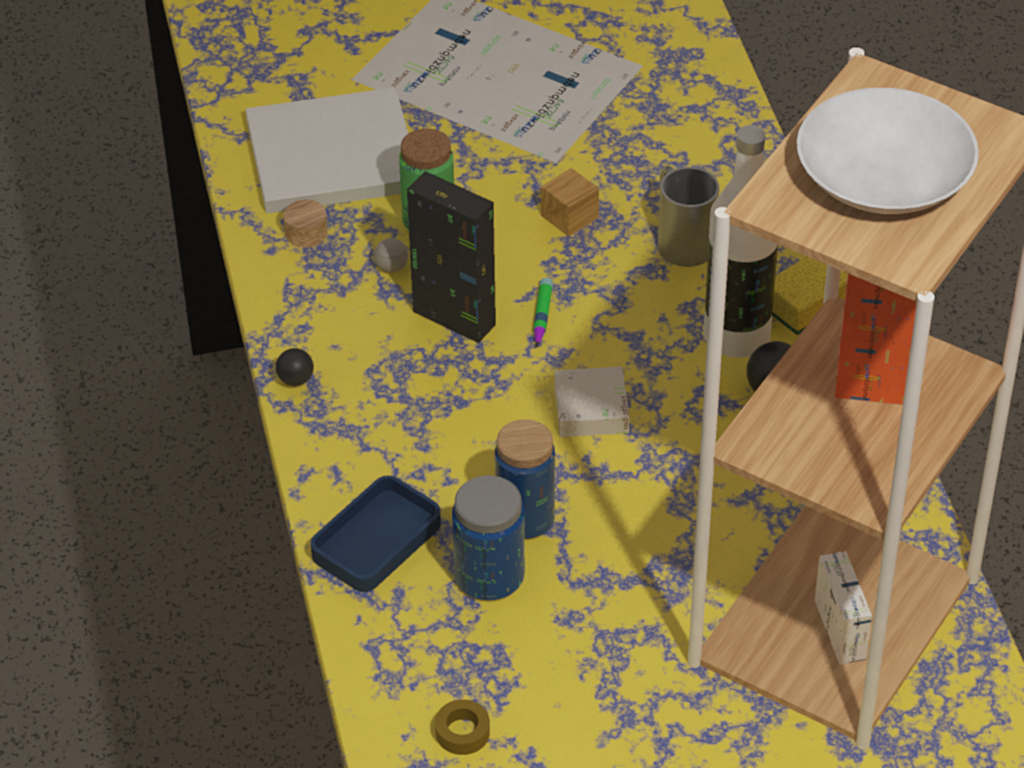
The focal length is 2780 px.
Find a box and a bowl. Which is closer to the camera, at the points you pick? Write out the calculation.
Box: at (328, 148), depth ≈ 333.8 cm
Bowl: at (887, 150), depth ≈ 241.8 cm
Compare the depths: 241.8 < 333.8
Closer to the camera: bowl
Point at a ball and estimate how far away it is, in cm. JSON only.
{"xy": [294, 367], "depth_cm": 306.9}
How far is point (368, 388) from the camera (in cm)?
309.6
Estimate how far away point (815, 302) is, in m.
3.13
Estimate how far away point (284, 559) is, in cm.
411.0
